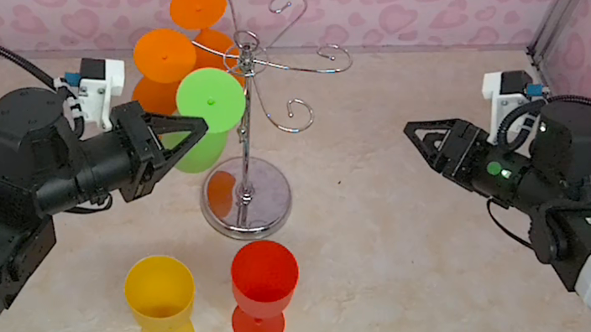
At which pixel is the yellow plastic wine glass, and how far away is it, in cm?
(158, 288), 80.4 cm
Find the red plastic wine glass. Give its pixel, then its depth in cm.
(264, 276), 76.4 cm
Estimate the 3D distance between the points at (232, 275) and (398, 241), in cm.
34.2
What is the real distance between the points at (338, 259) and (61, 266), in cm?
41.9
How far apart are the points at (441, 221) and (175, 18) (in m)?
0.54
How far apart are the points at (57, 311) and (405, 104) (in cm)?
69.8
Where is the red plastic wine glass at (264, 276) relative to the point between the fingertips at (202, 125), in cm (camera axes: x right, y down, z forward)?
7.4, 18.7, 9.4
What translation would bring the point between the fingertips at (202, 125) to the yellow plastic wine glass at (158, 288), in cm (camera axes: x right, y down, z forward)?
-5.8, 21.4, 13.5
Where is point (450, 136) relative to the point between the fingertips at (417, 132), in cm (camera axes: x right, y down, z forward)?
1.5, 0.2, -7.0
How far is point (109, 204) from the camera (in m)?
0.60
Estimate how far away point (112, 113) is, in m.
0.60
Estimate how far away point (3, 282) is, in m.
0.51
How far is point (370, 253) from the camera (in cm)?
96.1
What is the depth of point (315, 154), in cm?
108.3
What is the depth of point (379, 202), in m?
1.02
